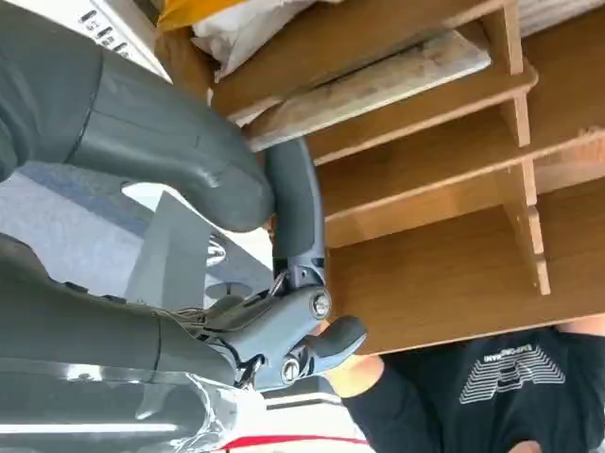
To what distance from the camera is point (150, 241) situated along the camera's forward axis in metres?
1.308

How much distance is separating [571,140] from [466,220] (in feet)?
0.282

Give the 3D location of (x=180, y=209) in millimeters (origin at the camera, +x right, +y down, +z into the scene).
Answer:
(-413, -56, 1355)

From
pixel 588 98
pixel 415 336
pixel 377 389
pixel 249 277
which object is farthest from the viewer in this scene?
pixel 249 277

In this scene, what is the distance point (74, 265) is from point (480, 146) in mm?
2205

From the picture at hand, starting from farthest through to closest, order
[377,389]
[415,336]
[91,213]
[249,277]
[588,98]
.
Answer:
[249,277] → [91,213] → [377,389] → [415,336] → [588,98]

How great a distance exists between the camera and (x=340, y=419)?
16.135 feet

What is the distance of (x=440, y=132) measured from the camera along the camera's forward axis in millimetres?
162

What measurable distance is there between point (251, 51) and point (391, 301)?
0.454 ft

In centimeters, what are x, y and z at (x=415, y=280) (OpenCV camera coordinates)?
(5.8, 2.8, 21.5)

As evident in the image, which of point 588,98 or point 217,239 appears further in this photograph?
point 217,239

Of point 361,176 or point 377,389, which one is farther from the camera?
point 377,389

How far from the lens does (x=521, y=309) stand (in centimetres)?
18.9

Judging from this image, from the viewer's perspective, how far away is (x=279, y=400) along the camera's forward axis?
195.53 inches

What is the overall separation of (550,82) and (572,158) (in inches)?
2.25

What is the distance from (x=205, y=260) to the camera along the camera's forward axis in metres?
1.404

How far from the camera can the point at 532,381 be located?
75.4cm

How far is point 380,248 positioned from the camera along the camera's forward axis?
23.1cm

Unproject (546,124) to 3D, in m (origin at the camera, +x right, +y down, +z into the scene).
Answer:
(0.083, -0.035, 0.143)

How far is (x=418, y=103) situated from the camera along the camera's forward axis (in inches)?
5.41

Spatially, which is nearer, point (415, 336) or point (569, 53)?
point (569, 53)

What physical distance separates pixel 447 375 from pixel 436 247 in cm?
59.0

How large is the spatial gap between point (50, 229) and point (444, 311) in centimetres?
187.1
